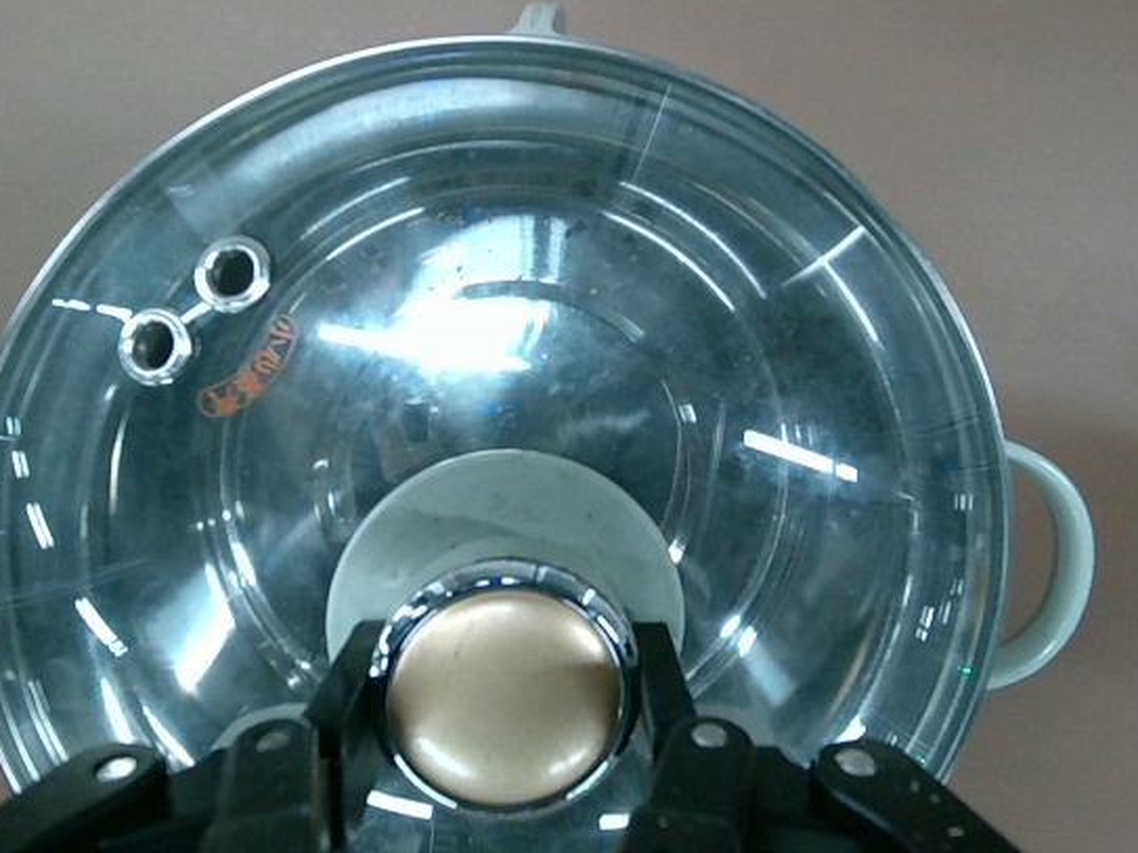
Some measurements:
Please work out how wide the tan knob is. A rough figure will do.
39 mm
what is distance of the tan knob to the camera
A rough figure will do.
131 mm
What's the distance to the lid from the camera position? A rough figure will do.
215 mm
